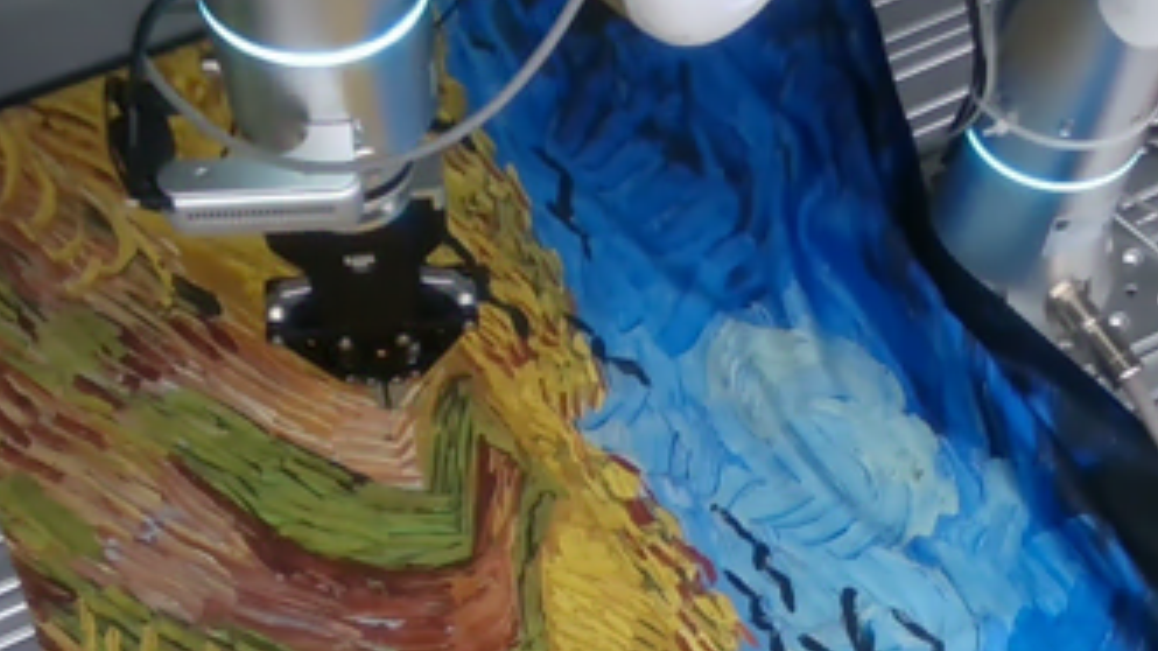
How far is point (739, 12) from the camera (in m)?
0.66
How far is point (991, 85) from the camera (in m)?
1.05
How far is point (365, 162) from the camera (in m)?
0.74
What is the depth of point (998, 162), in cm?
108.6
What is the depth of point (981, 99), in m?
1.07
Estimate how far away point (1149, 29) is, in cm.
96.1
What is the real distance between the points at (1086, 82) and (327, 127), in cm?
51.3
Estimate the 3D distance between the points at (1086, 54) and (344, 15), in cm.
51.2
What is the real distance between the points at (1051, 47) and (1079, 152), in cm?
8.5
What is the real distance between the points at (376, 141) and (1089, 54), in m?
0.48
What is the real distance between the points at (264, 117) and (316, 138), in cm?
2.4
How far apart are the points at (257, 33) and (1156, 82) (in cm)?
60.1
